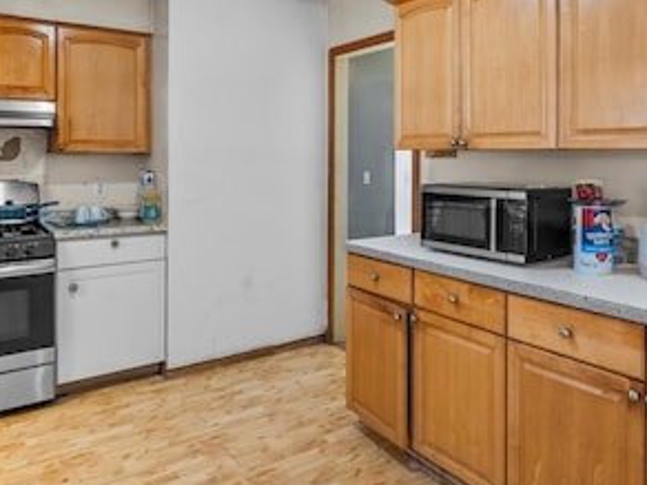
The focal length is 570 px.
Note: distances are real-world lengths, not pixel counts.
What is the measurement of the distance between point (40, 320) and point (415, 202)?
2186 millimetres

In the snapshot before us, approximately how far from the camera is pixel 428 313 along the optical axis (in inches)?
95.2

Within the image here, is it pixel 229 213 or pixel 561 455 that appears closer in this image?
pixel 561 455

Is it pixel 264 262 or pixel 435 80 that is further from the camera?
pixel 264 262

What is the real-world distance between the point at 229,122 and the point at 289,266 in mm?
1076

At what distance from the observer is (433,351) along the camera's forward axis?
2.41 m

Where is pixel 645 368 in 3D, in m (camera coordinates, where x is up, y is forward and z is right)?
(-0.34, 1.72, 0.91)

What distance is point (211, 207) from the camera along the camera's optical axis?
11.9ft

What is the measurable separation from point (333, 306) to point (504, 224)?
7.08 feet

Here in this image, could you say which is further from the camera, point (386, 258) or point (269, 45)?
point (269, 45)

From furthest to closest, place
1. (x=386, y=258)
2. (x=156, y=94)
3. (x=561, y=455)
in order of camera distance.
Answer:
1. (x=156, y=94)
2. (x=386, y=258)
3. (x=561, y=455)

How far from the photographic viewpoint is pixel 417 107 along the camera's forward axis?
2.71 metres

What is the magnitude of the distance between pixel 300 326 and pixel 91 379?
1386 mm

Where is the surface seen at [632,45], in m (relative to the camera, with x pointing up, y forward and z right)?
(0.68, 1.90, 1.05)

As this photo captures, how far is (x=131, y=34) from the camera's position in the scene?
3491 mm

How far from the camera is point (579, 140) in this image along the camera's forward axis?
6.89 ft

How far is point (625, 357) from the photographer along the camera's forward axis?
176 cm

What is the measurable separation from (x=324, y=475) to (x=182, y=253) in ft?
5.18

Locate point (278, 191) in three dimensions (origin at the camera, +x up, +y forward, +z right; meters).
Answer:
(0.37, 3.89, -0.31)

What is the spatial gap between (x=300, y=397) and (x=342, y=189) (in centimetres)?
153

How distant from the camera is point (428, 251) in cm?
257

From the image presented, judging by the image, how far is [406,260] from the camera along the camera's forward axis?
247 cm

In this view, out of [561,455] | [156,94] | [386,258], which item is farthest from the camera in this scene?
[156,94]
